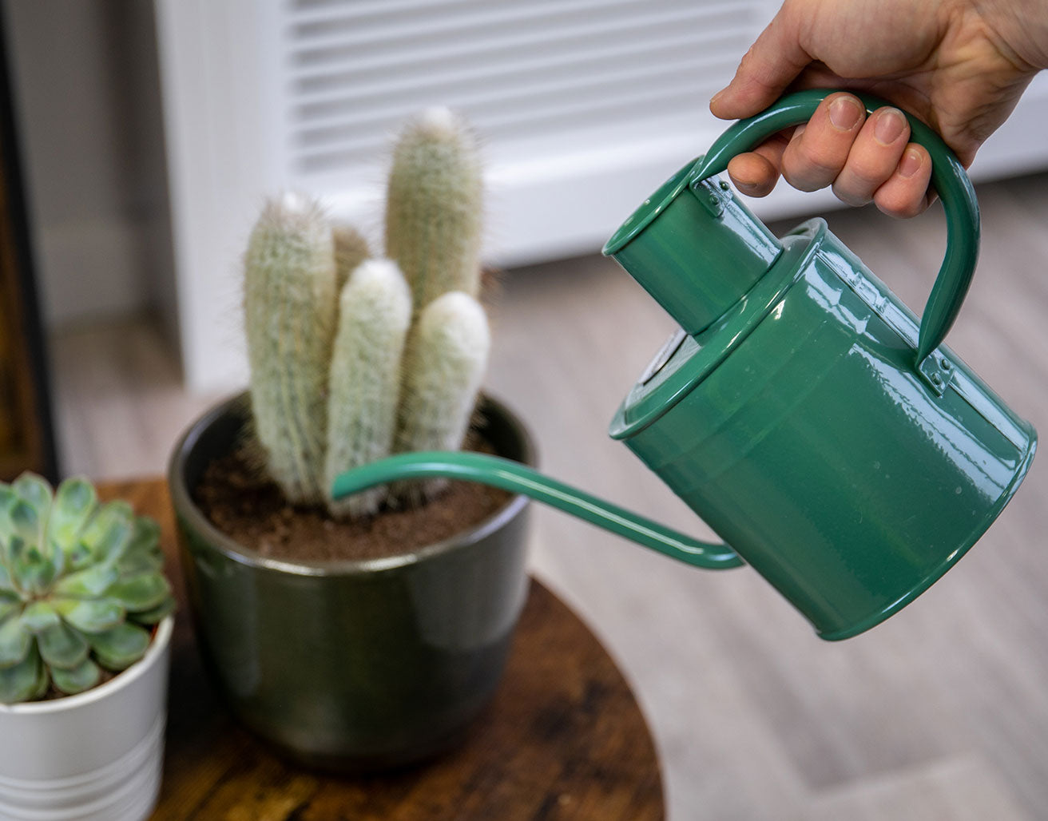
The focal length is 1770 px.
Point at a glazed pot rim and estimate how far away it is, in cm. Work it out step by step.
Position in the image: (331, 567)
Edge pixels: (171, 497), (517, 513)
Apparent size = √((517 - 171)² + (513 - 497)²) = 346 px
True size ≈ 14.3 cm
Distance = focal length × true size / apparent size = 1770 × 14.3 / 346 = 73.2 cm
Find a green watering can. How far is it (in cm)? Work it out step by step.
Position in the image: (795, 400)
Edge pixels: (607, 253), (1000, 505)
Apparent size = √((1000 - 607)² + (505 - 253)²) = 467 px
True size ≈ 15.9 cm
Distance = focal length × true size / apparent size = 1770 × 15.9 / 467 = 60.3 cm
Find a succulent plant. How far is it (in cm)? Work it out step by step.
Position in the image: (370, 323)
Edge pixels: (307, 501), (446, 109)
Apparent size = √((446 - 307)² + (501 - 109)²) = 416 px
True size ≈ 17.8 cm
Distance = focal length × true size / apparent size = 1770 × 17.8 / 416 = 75.7 cm
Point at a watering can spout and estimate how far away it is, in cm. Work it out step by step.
Position in the image: (539, 492)
Edge pixels: (338, 477), (736, 555)
Apparent size = √((736 - 338)² + (555 - 477)²) = 406 px
True size ≈ 15.3 cm
Distance = focal length × true size / apparent size = 1770 × 15.3 / 406 = 66.7 cm
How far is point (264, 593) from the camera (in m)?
0.72
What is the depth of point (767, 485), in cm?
60.7
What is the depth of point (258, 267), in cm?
73.0
